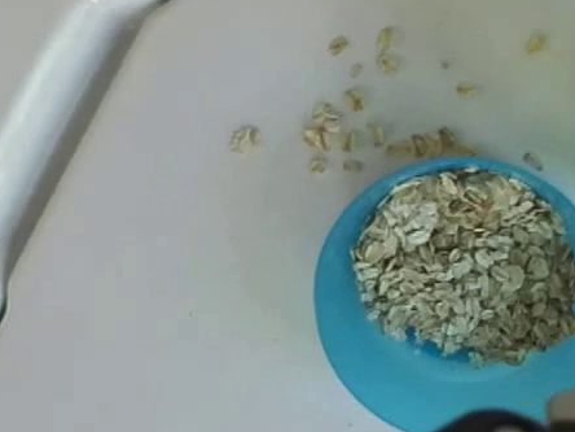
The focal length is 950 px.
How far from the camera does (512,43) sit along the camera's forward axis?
39.7cm

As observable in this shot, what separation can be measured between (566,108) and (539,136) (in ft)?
0.06

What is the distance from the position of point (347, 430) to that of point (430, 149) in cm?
13.9

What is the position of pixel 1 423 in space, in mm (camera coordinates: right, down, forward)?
(-132, 99, 480)

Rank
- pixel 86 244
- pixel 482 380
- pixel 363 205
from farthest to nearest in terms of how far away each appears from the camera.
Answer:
pixel 86 244 → pixel 482 380 → pixel 363 205

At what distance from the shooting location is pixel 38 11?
0.43m

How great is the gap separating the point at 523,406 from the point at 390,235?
9.2cm

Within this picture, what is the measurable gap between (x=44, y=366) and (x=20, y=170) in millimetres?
91

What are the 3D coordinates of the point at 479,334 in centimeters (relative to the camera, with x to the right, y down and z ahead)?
(8.4, 5.2, 40.8)

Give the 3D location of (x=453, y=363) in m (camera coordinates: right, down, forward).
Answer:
(0.074, 0.066, 0.419)

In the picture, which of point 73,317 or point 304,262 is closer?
point 304,262

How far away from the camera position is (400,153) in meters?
0.41

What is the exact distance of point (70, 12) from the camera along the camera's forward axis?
430 mm

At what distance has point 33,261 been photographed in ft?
1.50

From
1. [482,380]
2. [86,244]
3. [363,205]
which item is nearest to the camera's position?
[363,205]

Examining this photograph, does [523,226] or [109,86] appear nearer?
[523,226]

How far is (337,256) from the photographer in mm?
394

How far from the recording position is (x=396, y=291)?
41.2 centimetres

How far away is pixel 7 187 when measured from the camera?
45.6 cm

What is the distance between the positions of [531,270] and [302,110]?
0.12 meters

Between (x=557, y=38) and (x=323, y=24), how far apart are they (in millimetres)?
99

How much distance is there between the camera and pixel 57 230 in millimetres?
453
